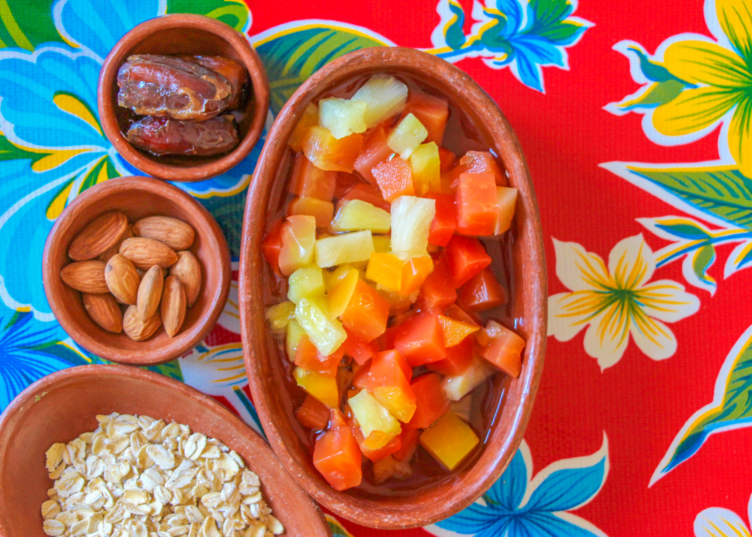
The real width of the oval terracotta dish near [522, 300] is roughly 11 cm.
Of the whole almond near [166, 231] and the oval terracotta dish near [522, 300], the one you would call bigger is the oval terracotta dish.
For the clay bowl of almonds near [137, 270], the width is 7 cm.
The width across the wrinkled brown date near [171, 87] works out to 2 cm.
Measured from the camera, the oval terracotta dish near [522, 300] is 24 cm away.
